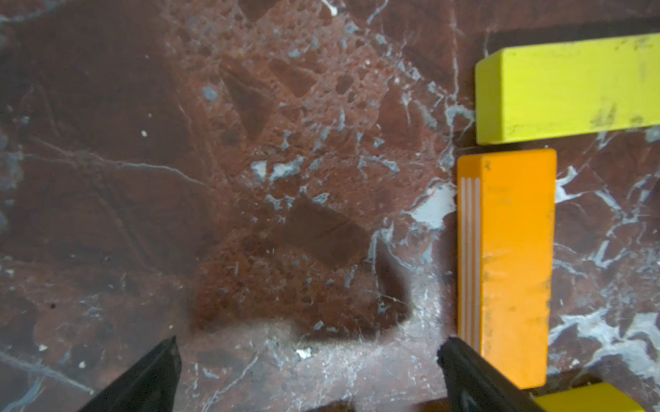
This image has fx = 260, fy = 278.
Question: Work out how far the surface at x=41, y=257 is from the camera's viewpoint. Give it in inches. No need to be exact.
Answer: 4

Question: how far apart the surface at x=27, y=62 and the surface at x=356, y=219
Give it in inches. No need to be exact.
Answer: 5

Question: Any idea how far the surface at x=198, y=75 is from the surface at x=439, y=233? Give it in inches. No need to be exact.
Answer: 4

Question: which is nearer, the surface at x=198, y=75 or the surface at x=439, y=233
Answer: surface at x=198, y=75

